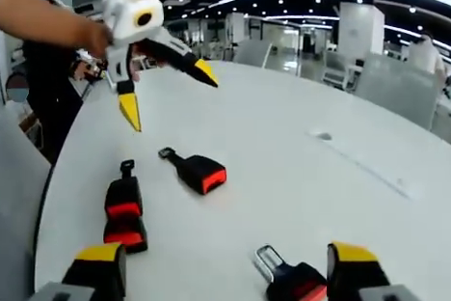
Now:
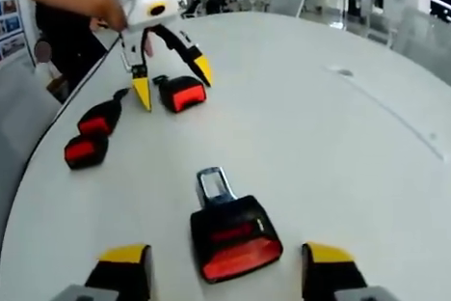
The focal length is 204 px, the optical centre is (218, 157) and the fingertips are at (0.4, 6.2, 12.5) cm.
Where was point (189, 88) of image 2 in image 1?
[213, 173]
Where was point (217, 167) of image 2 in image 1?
[268, 245]
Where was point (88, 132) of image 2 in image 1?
[119, 216]
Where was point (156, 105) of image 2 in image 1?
[176, 184]
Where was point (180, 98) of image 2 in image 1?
[207, 183]
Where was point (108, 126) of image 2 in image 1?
[139, 209]
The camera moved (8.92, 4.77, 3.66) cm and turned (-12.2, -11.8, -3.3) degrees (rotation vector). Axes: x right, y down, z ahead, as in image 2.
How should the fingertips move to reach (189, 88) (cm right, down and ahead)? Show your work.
Match in image 1: (213, 173)
Lens distortion: small
Without the rotation = (213, 173) rotated by (12.2, 11.8, 3.3) degrees = (256, 130)
Disparity in x = 256 - 189 = 67 px
Pixels from centre = 256 - 218 = 38 px
Depth = (focal length · move right - pixels from centre · move ahead) / disparity = (204 · 8.92 - 38 · 3.66) / 67 = (1819.68 - 139.08) / 67 = 1680.6 / 67 = 25.1 cm
Right of the camera ≈ -3.7 cm
Down from the camera ≈ -8.9 cm
Offset = (right, down, depth) - fingertips = (-3.7, -8.9, 25.1) - (0.4, 6.2, 12.5) = (-4.1, -15.1, 12.6) cm
Between the fingers? no
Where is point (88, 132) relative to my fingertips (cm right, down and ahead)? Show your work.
Match in image 1: (119, 216)
Lens distortion: too large to triangulate
Depth ≈ 22.3 cm
Right of the camera ≈ -16.7 cm
Down from the camera ≈ -3.1 cm
Offset = (right, down, depth) - fingertips = (-16.7, -3.1, 22.3) - (0.4, 6.2, 12.5) = (-17.1, -9.3, 9.8) cm
Between the fingers? no
